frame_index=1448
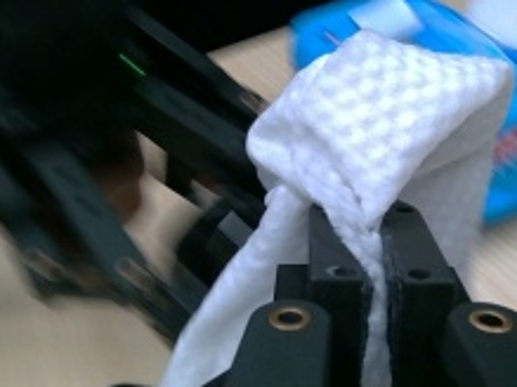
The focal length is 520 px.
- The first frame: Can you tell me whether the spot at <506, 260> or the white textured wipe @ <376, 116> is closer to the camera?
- the white textured wipe @ <376, 116>
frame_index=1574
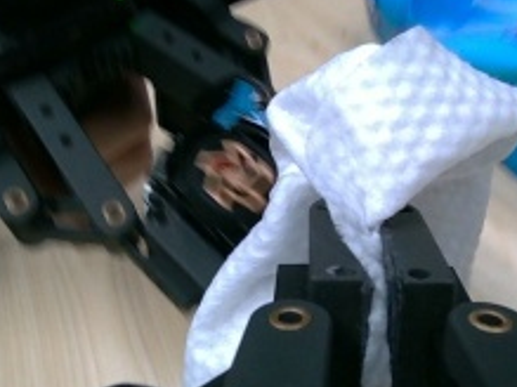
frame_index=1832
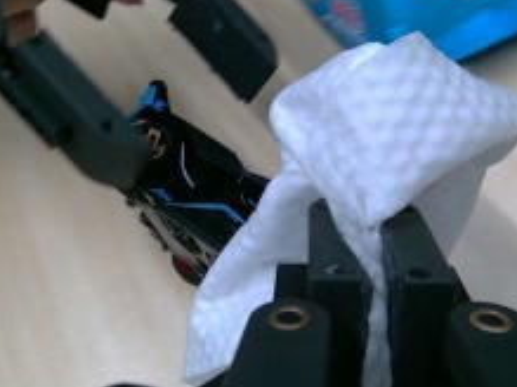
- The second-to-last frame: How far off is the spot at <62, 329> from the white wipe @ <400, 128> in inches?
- roughly 8.6 inches
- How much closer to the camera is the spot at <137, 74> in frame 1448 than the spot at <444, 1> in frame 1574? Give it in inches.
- 4.2 inches
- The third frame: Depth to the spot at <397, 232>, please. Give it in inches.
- roughly 3.3 inches
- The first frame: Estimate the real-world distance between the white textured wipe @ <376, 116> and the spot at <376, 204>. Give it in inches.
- roughly 0.7 inches
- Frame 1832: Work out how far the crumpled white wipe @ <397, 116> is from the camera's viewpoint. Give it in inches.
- roughly 3.5 inches
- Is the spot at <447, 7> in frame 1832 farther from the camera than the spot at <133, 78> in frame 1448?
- yes
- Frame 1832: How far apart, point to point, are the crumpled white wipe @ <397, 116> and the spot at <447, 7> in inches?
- roughly 5.5 inches
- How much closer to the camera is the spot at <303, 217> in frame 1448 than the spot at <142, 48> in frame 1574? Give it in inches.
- 2.5 inches
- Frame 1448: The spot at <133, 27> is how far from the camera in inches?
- roughly 6.7 inches
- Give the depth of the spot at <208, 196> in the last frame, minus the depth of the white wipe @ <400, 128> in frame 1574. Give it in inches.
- 2.8 inches
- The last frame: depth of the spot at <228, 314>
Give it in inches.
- roughly 4.0 inches
